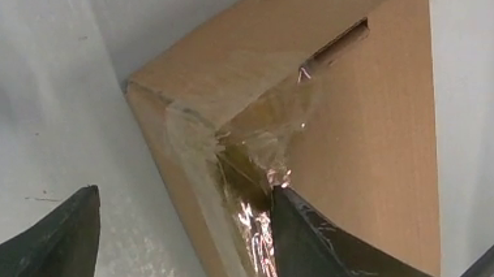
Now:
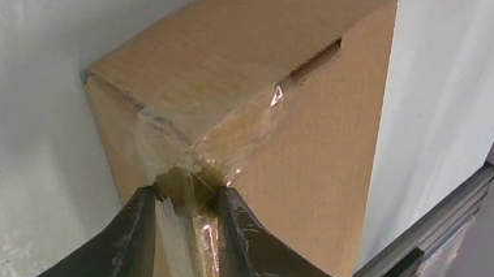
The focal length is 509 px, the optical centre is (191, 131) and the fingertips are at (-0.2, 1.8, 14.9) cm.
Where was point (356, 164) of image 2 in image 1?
[416, 154]
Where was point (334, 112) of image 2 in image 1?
[377, 97]
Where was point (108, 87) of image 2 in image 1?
[144, 91]
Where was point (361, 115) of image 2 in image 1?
[411, 99]
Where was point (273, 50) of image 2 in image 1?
[296, 37]
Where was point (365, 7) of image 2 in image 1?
out of view
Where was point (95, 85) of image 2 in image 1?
[133, 91]
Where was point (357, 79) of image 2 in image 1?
[396, 61]
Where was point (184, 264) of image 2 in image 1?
[236, 263]
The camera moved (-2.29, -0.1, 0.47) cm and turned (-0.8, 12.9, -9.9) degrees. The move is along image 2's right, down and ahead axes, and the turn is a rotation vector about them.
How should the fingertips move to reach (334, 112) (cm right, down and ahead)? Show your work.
In image 1: (377, 97)
Lens distortion: small
Without the rotation = (377, 97) rotated by (0.8, -12.9, 9.9) degrees = (259, 113)
Disparity in x = 259 - 334 = -75 px
Pixels from centre = 259 - 191 = 68 px
Depth = (focal length · move right - pixels from centre · move ahead) / disparity = (509 · (-2.29) - 68 · 0.47) / (-75) = (-1165.61 - 31.96) / (-75) = -1197.57 / (-75) = 16.0 cm
Right of the camera = (x - centre x) · depth / focal length = (334 - 191) · 16.0 / 509 = 4.5 cm
Down from the camera = (y - centre y) · depth / focal length = (112 - 131) · 16.0 / 509 = -0.6 cm
Offset = (right, down, depth) - fingertips = (4.5, -0.6, 16.0) - (-0.2, 1.8, 14.9) = (4.7, -2.4, 1.1) cm
Between the fingers? no
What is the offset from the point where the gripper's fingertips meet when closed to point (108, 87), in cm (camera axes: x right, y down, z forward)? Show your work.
In image 1: (144, 91)
Lens distortion: small
Without the rotation = (144, 91) rotated by (0.8, -12.9, 9.9) degrees = (33, 64)
Disparity in x = 33 - 108 = -75 px
Pixels from centre = 33 - 191 = -158 px
Depth = (focal length · move right - pixels from centre · move ahead) / disparity = (509 · (-2.29) - (-158) · 0.47) / (-75) = (-1165.61 - (-74.26)) / (-75) = -1091.35 / (-75) = 14.6 cm
Right of the camera = (x - centre x) · depth / focal length = (108 - 191) · 14.6 / 509 = -2.4 cm
Down from the camera = (y - centre y) · depth / focal length = (87 - 131) · 14.6 / 509 = -1.3 cm
Offset = (right, down, depth) - fingertips = (-2.4, -1.3, 14.6) - (-0.2, 1.8, 14.9) = (-2.2, -3.1, -0.3) cm
Between the fingers? no
